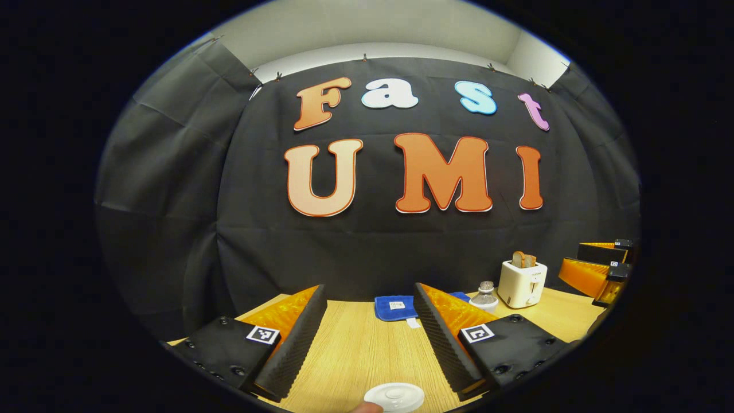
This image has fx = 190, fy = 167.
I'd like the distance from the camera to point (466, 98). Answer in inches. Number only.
20.6
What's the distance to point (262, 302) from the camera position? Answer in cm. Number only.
58.3
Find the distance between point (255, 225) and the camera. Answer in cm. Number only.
59.8
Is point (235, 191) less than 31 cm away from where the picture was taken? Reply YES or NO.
NO
